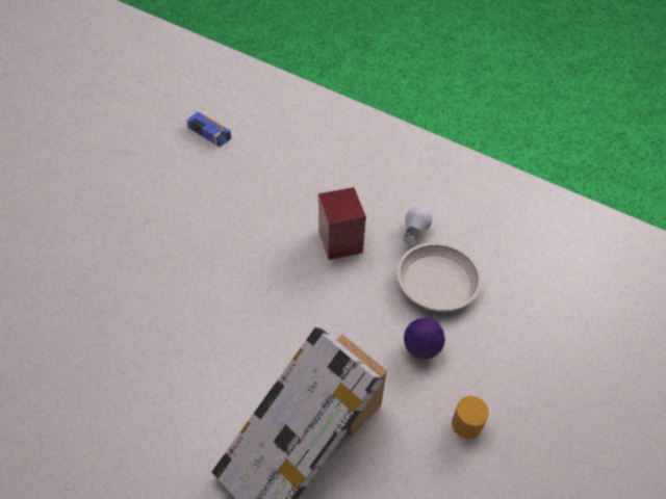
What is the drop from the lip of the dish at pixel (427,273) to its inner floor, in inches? 0.5
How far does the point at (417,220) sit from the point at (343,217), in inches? 3.9
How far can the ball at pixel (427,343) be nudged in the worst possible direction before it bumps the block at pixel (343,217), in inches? 4.8
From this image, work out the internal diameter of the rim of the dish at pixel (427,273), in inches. 3.5
